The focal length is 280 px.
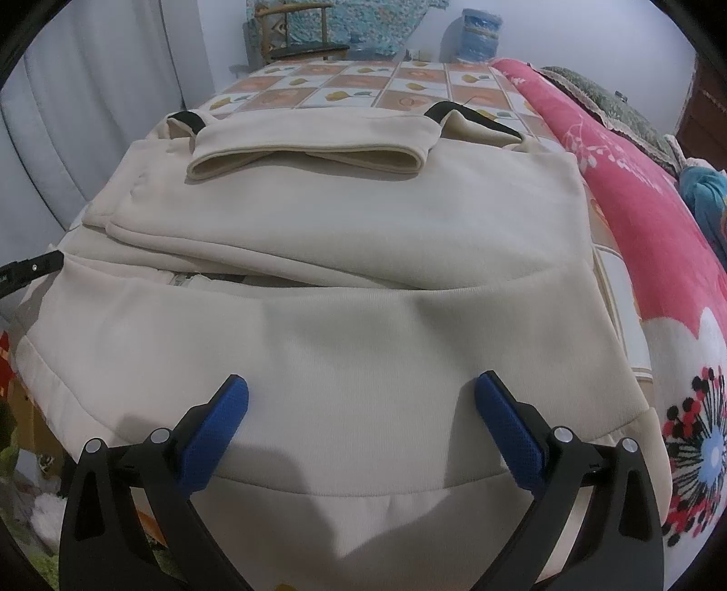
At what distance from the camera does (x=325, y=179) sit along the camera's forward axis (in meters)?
0.178

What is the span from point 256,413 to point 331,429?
0.032 m

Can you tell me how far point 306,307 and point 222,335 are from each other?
0.043 metres

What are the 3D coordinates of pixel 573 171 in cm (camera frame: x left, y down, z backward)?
(-18.3, -11.2, -16.8)

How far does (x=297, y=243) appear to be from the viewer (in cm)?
13.3

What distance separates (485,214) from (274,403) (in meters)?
0.147

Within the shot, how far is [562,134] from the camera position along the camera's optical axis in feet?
0.844

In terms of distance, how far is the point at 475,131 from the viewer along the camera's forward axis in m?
0.199

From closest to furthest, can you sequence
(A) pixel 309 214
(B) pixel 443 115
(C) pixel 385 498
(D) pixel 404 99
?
(C) pixel 385 498 < (A) pixel 309 214 < (B) pixel 443 115 < (D) pixel 404 99

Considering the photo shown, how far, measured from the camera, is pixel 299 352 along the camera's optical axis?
11.9cm

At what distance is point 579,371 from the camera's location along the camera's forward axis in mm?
99

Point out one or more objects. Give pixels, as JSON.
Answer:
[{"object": "pink floral quilt", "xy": [636, 227]}]

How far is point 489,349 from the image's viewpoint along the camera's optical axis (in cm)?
11.0

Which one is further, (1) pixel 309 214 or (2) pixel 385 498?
(1) pixel 309 214

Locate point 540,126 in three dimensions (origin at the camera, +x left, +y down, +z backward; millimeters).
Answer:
(-246, -240, -267)

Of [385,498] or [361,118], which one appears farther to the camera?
[361,118]

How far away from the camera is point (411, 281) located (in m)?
0.123
